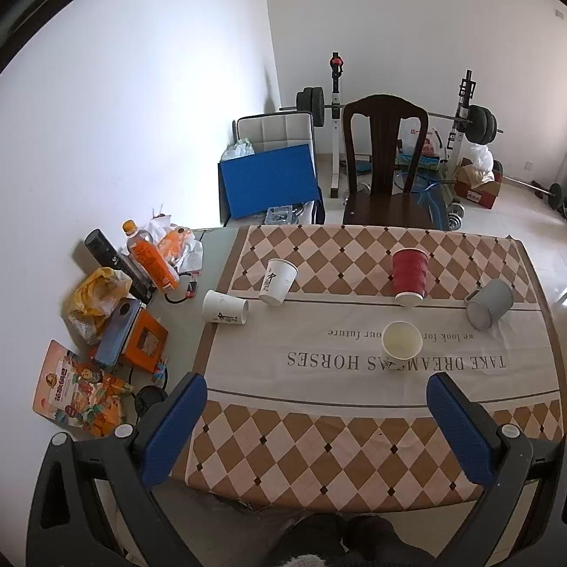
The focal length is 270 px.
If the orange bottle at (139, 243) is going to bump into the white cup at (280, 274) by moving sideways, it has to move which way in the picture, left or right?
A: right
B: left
A

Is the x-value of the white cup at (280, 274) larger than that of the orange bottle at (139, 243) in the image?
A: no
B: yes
B

